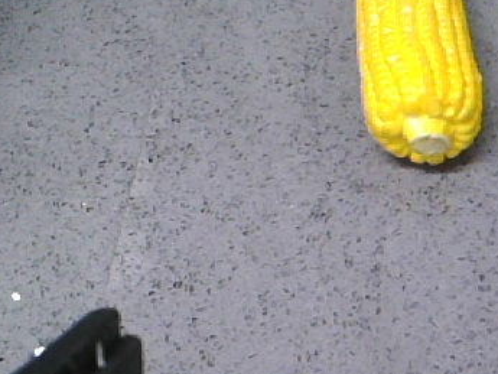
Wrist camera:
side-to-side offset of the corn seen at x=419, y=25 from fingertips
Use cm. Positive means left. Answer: -3.4
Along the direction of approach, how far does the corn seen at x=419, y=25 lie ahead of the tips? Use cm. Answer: 20.5
